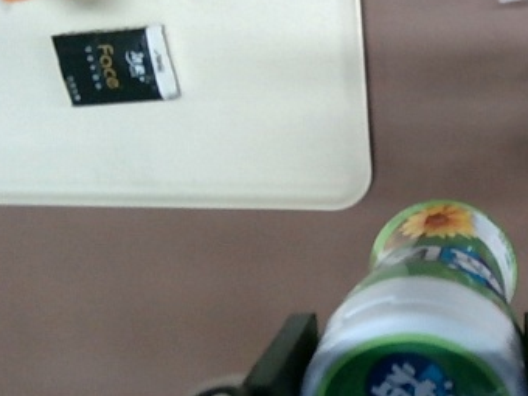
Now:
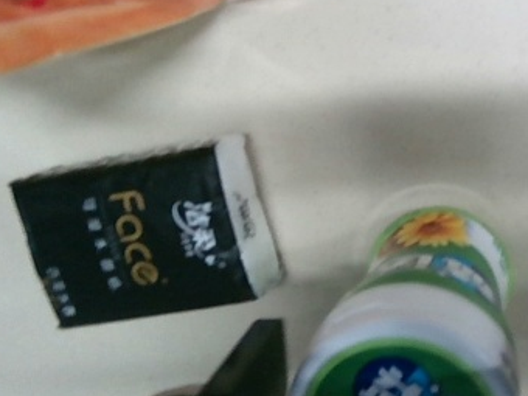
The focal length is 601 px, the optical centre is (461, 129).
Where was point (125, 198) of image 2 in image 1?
[104, 47]
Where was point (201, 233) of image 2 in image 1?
[138, 66]
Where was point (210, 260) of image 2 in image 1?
[142, 79]
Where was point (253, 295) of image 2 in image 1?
[162, 98]
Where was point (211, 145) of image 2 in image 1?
[145, 27]
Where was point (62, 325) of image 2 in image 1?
[74, 104]
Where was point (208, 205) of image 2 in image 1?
[142, 54]
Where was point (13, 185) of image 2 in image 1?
[53, 37]
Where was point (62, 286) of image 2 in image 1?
[74, 85]
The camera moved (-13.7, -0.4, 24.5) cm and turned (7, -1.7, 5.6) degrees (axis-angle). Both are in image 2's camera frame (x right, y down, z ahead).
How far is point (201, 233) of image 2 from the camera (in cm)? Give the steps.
Same point in image 1: (138, 66)
Lens distortion: small
With the camera's turn undone = (138, 66) rotated by (-7, 1.7, -5.6) degrees = (160, 170)
Disparity in y = 170 − 233 = -63 px
Pixels from centre = 170 − 129 = 41 px
Depth = (focal length × move down − pixels from centre × move ahead) / disparity = (601 × (-0.4) − 41 × 24.5) / (-63) = (-240.4 − 1004.5) / (-63) = -1244.9 / (-63) = 19.8 cm
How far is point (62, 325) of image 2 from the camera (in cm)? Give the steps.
Same point in image 1: (74, 104)
Lens distortion: too large to triangulate
Depth by eye ≈ 19.9 cm
